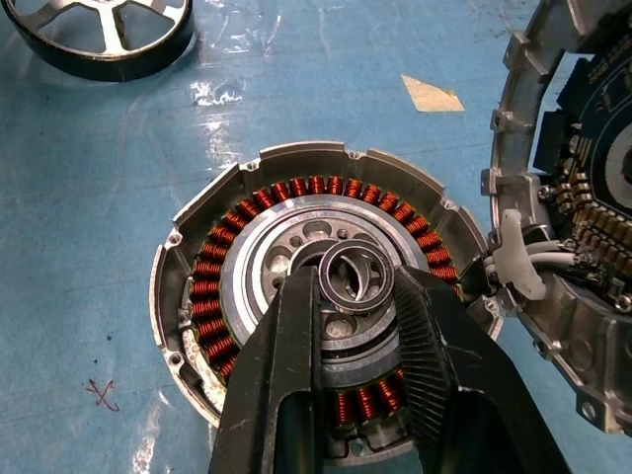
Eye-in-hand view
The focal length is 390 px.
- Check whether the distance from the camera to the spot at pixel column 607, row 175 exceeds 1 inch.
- Yes
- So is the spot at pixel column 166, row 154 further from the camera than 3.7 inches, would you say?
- Yes
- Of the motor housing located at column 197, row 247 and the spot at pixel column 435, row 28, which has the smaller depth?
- The motor housing located at column 197, row 247
